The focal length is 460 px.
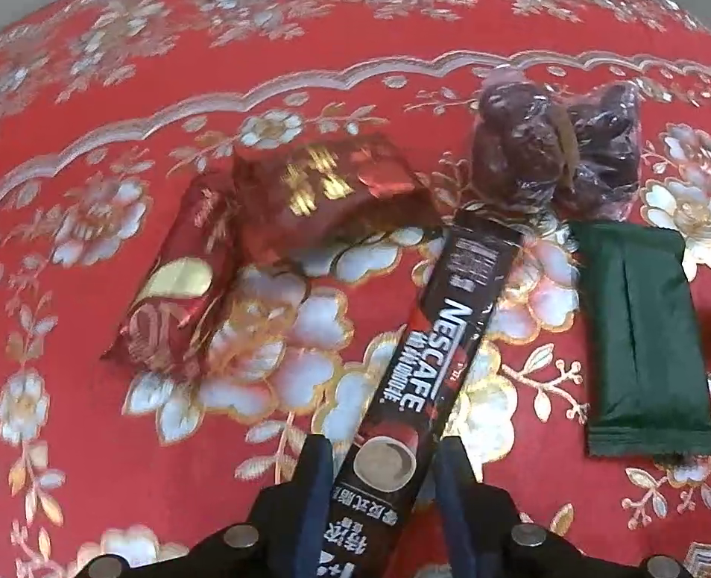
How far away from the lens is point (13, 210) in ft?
0.587

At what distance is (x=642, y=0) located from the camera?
31.8cm

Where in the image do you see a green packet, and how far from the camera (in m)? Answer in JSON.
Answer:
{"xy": [640, 341], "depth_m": 0.133}

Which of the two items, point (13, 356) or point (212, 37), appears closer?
point (13, 356)

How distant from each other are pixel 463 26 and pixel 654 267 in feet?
0.639

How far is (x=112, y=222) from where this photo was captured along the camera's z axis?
0.558 ft

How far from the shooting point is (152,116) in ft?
0.673

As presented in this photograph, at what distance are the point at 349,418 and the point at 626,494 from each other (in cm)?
9.3

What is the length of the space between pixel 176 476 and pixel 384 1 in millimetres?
301

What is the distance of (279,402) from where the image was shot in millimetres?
133

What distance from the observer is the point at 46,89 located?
0.769 feet

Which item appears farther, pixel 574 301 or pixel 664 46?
pixel 664 46

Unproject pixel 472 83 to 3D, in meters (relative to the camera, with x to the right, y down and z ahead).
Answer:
(0.059, -0.108, 0.216)

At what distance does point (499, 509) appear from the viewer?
0.081 metres

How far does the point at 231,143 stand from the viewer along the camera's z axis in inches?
7.52

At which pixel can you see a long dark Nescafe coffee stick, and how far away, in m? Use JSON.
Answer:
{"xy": [428, 354], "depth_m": 0.133}

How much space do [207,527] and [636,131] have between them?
0.203 metres

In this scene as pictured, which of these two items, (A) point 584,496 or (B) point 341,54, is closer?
(A) point 584,496

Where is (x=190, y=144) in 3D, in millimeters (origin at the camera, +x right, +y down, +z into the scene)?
(-75, -67, 192)
